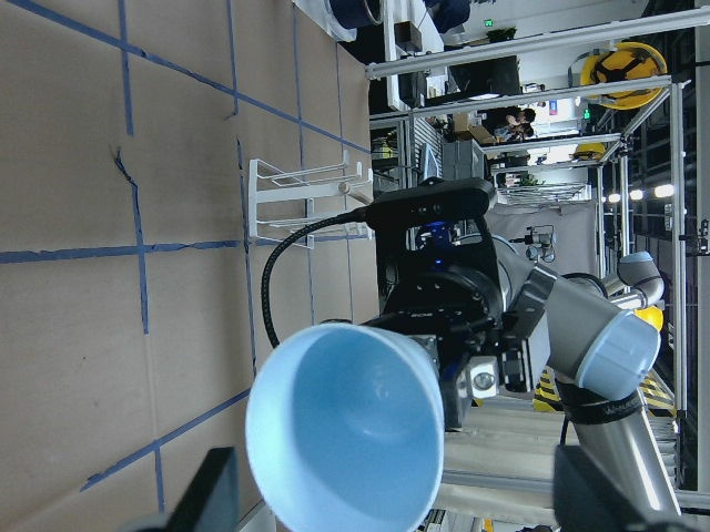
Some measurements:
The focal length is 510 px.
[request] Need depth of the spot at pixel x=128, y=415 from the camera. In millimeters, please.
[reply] 591 mm
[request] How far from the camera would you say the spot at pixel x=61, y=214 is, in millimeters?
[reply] 516 mm
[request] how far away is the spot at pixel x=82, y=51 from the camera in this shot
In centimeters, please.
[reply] 54.6 cm
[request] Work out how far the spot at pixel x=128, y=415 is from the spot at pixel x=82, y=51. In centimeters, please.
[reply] 40.5 cm
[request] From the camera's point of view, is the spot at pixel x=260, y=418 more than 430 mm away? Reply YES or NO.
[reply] NO
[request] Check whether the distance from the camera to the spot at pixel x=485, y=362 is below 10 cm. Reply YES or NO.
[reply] NO
